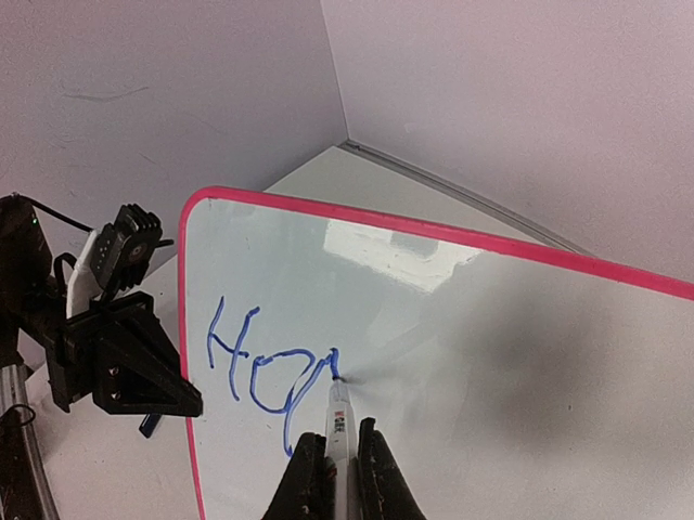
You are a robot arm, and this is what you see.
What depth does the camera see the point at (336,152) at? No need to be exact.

68 cm

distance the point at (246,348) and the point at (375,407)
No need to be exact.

7 cm

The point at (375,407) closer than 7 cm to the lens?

no

